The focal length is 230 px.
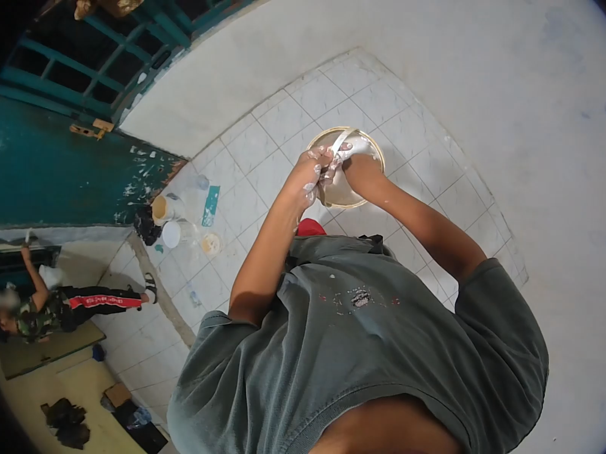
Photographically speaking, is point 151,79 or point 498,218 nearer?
point 151,79

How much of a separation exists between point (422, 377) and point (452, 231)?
249 millimetres

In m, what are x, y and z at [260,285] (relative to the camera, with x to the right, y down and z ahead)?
(-0.069, 0.095, 0.368)

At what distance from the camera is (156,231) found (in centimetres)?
173.5

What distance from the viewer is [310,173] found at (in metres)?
0.35

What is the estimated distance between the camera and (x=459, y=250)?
0.31m

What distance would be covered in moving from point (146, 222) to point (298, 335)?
1975mm

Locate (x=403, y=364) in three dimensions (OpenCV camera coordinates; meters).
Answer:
(0.088, 0.124, 0.169)

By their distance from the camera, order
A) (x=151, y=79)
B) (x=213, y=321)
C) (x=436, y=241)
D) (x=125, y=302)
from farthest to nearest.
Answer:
(x=125, y=302)
(x=151, y=79)
(x=436, y=241)
(x=213, y=321)

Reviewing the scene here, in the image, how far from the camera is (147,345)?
1.84m

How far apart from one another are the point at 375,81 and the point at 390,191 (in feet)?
4.63

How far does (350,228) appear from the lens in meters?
1.48

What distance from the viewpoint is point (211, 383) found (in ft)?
0.54

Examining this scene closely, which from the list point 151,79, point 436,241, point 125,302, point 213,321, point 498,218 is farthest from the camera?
point 125,302

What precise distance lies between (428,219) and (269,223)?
10.09 inches

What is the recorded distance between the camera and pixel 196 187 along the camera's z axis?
63.89 inches

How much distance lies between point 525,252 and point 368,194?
1623mm

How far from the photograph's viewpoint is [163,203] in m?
1.54

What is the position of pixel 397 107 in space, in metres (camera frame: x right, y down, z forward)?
(0.614, -0.807, 1.321)

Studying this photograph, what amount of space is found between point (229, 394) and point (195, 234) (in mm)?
1667

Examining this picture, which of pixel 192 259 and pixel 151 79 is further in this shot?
pixel 192 259

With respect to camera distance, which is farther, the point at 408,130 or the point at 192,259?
the point at 192,259

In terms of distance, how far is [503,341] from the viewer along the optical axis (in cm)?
15.2
